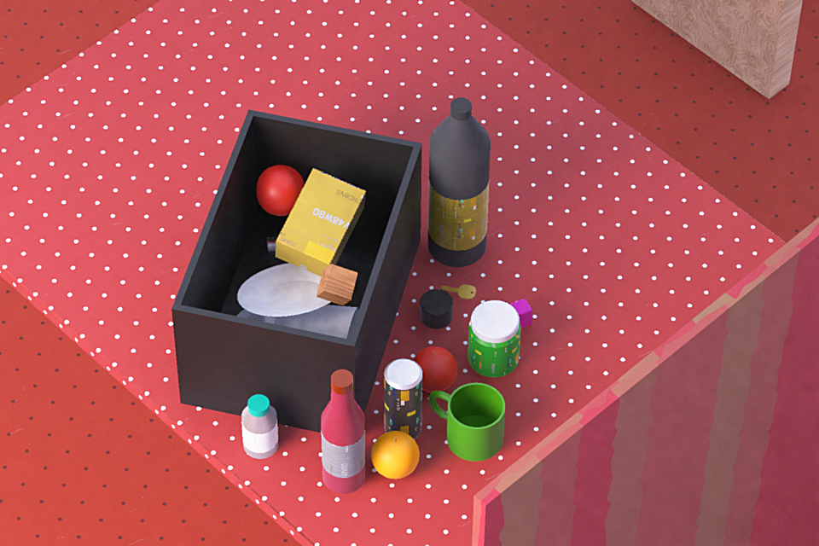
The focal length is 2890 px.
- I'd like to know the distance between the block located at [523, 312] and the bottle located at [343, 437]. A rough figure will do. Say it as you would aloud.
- forty centimetres
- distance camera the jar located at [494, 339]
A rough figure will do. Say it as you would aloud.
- four hundred eleven centimetres
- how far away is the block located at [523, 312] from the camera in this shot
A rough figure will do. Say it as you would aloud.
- four hundred twenty-one centimetres
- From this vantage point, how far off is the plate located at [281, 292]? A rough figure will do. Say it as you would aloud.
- four hundred seventeen centimetres
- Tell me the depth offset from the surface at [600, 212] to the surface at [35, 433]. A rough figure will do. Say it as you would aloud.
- seventy-two centimetres
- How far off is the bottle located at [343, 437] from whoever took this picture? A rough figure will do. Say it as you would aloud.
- three hundred ninety-five centimetres
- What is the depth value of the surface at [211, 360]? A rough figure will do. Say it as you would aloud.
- four hundred five centimetres
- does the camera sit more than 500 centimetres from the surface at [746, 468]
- no
